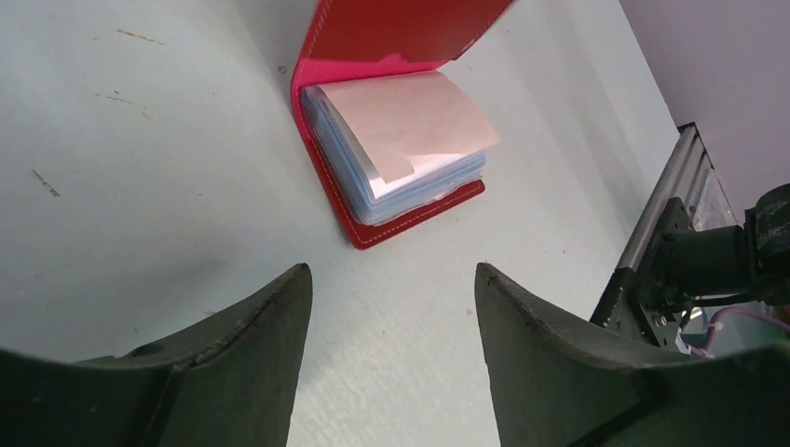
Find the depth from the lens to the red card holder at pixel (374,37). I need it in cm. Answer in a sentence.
Looking through the camera, the red card holder at pixel (374,37) is about 17.5 cm away.
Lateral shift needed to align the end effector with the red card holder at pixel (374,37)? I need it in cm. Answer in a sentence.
The lateral move that lines the hand up with the red card holder at pixel (374,37) is 0.8 cm to the left.
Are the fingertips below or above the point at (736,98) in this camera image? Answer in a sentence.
In the camera image, the fingertips are below the point at (736,98).
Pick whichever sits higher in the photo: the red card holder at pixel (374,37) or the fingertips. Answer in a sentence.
In the photo, the red card holder at pixel (374,37) appears higher than the fingertips.
